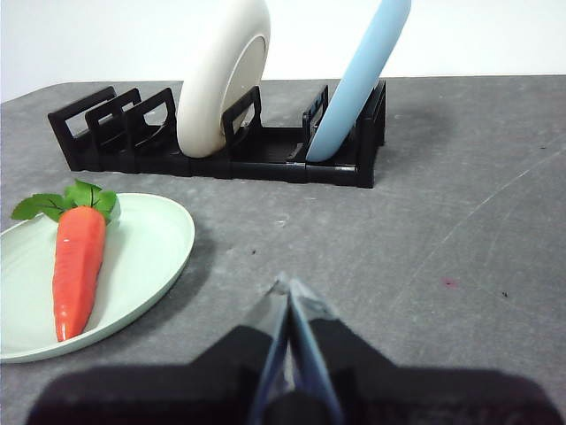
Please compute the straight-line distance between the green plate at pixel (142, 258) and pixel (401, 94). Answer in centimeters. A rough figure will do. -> approx. 48 cm
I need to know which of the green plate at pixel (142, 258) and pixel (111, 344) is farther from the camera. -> the green plate at pixel (142, 258)
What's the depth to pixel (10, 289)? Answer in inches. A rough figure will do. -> approx. 13 in
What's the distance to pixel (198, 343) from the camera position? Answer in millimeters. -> approx. 272 mm
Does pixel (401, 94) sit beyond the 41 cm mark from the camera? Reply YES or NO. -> YES
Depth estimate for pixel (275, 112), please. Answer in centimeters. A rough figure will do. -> approx. 64 cm
